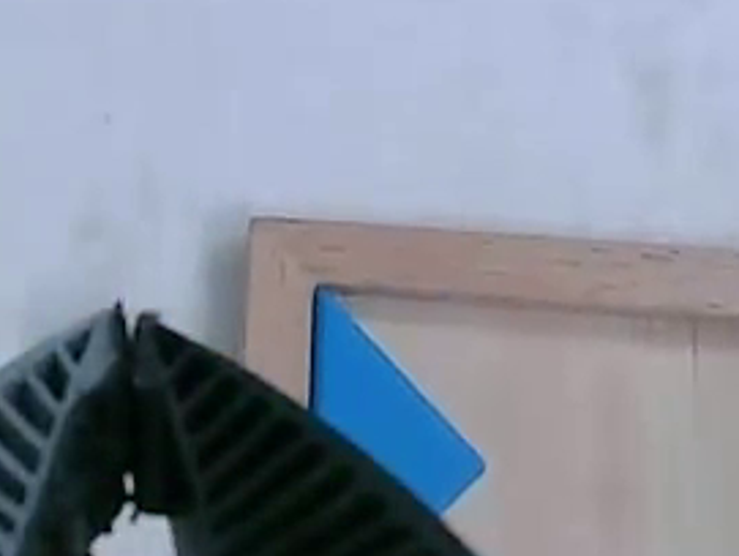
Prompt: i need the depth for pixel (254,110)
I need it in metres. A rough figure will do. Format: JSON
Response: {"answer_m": 0.18}

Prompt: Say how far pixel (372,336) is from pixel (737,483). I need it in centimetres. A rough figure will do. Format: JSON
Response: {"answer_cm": 5}

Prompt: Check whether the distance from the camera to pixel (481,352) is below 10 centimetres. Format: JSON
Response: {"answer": false}

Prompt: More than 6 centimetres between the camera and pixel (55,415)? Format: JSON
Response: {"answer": true}

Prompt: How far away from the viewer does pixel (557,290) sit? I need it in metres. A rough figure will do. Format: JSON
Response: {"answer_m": 0.17}

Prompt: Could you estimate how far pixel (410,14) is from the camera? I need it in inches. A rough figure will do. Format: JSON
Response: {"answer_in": 7}

